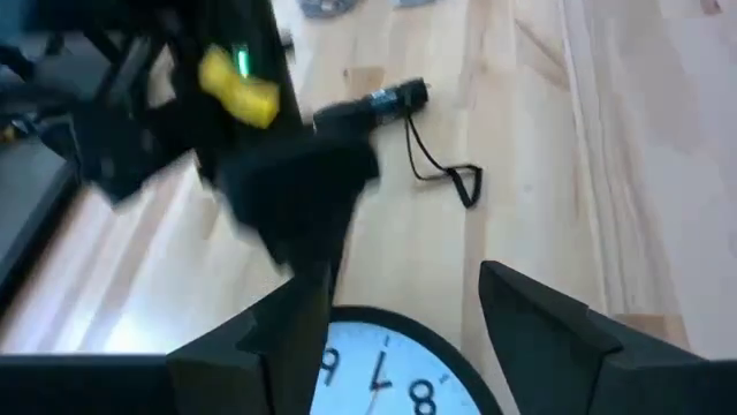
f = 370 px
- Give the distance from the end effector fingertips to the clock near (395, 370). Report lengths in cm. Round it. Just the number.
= 15
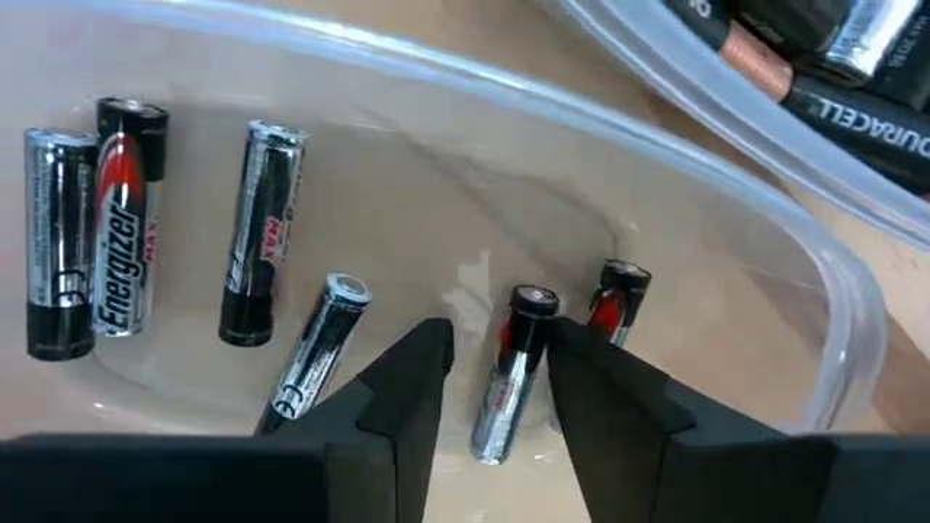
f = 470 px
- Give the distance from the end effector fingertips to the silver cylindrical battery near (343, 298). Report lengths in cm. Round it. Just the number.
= 4
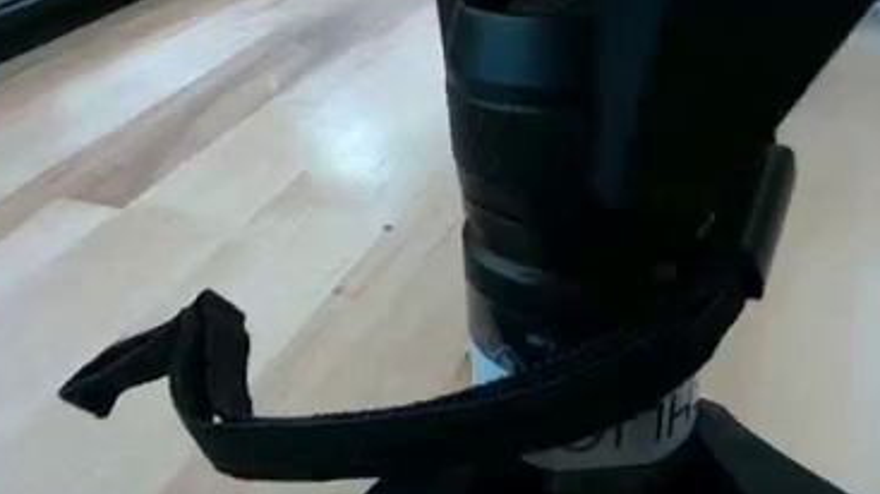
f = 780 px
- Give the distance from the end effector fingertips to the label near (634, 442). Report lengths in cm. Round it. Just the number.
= 3
